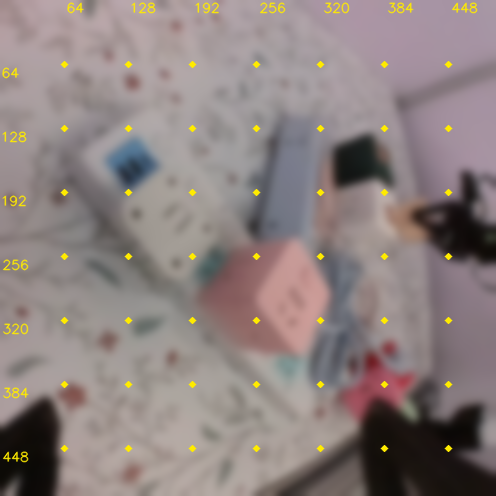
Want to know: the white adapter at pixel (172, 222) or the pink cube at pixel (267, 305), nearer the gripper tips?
the pink cube

